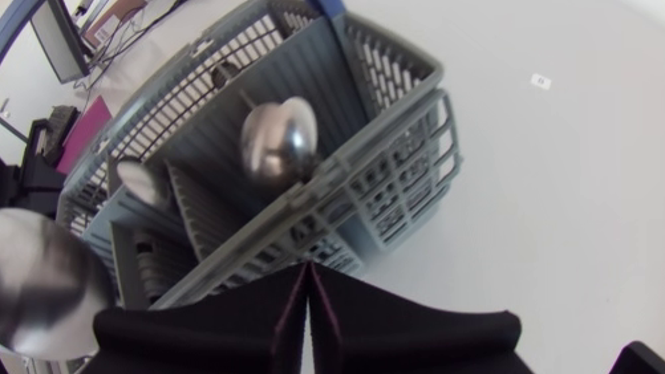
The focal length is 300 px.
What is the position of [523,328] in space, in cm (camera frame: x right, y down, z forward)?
(11.6, 8.3, 13.9)

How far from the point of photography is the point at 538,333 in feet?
0.439

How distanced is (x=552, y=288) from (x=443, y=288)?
7.4cm

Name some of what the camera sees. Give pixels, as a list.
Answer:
- basket wall [337,191]

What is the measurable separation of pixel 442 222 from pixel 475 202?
2.7cm

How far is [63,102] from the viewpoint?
836 millimetres

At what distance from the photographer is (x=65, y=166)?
47.3 cm

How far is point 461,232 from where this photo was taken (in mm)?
181

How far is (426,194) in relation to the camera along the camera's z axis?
16.5 centimetres

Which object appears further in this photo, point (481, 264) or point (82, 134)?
point (82, 134)

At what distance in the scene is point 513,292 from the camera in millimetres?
152

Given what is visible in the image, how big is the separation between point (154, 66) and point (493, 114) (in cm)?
58.2

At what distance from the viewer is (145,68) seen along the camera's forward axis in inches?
20.17

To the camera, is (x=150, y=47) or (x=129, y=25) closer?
(x=150, y=47)

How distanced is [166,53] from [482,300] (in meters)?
0.639

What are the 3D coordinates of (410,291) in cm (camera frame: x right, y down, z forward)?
(4.9, 6.4, 17.5)

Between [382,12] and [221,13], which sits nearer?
[382,12]

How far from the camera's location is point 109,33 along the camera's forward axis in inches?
54.50
